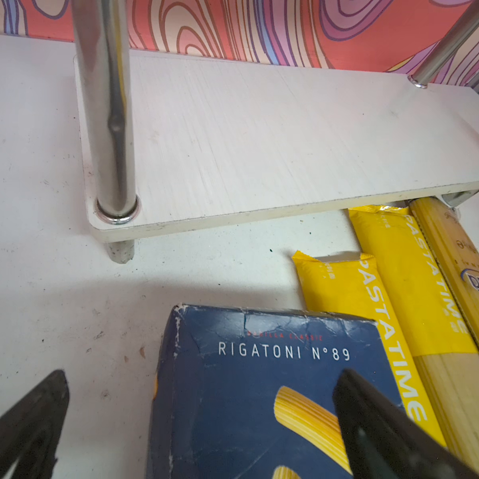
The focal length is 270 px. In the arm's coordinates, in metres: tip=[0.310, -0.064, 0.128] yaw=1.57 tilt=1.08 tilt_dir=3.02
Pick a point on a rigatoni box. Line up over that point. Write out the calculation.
Rigatoni box: pixel (250, 394)
Going straight down, the gripper lands at: (177, 401)
Offset right in the picture ≈ 0.041 m
Offset up in the picture ≈ 0.003 m
Picture right, in the arm's axes = (cos(yaw), sin(yaw)) = (cos(1.57), sin(1.57)) = (0.001, 1.000)
Picture up, in the arm's axes = (-sin(yaw), cos(yaw)) = (-1.000, 0.001)
Move = offset right × picture right + offset up × picture up = 0.041 × (0.001, 1.000) + 0.003 × (-1.000, 0.001) = (-0.003, 0.041) m
Target = tip + move = (0.310, -0.064) + (-0.003, 0.041) = (0.307, -0.023) m
Length of the move = √((-0.003)² + 0.041²) = 0.041 m
Lined up to begin with (within 0.02 m)? 0.041 ≥ 0.02, so no
